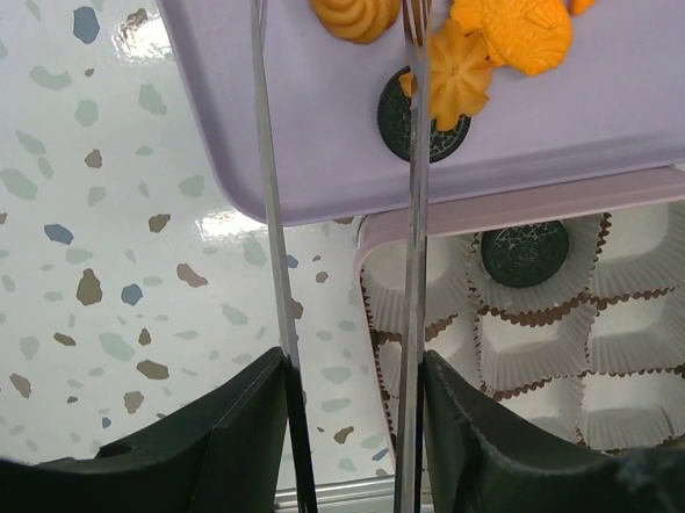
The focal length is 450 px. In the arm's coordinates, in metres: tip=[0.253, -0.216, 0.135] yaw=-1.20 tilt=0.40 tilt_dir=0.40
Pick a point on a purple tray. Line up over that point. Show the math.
Purple tray: pixel (646, 92)
Where the gripper would land: (361, 270)
Offset right in the image ≈ 0.141 m
Offset up in the image ≈ 0.077 m
Image right, in the arm's axes = (cos(yaw), sin(yaw)) = (cos(-1.20), sin(-1.20)) = (0.362, -0.932)
Image up, in the arm's axes = (-sin(yaw), cos(yaw)) = (0.932, 0.362)
Move = offset right · image right + offset up · image up = 0.141 · (0.362, -0.932) + 0.077 · (0.932, 0.362) = (0.123, -0.104) m
Target = tip + move = (0.253, -0.216) + (0.123, -0.104) = (0.376, -0.320) m
Length of the move = √(0.123² + (-0.104)²) = 0.161 m
Lined up before moving (within 0.02 m)? 0.161 ≥ 0.02, so no
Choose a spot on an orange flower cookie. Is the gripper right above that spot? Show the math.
Orange flower cookie: pixel (360, 22)
Where the gripper would land: (361, 270)
Offset right in the image ≈ -0.001 m
Offset up in the image ≈ 0.105 m
Image right, in the arm's axes = (cos(yaw), sin(yaw)) = (cos(-1.20), sin(-1.20)) = (0.362, -0.932)
Image up, in the arm's axes = (-sin(yaw), cos(yaw)) = (0.932, 0.362)
Move = offset right · image right + offset up · image up = -0.001 · (0.362, -0.932) + 0.105 · (0.932, 0.362) = (0.097, 0.039) m
Target = tip + move = (0.253, -0.216) + (0.097, 0.039) = (0.350, -0.177) m
Length of the move = √(0.097² + 0.039²) = 0.105 m
Lined up (within 0.02 m)? 0.105 ≥ 0.02, so no
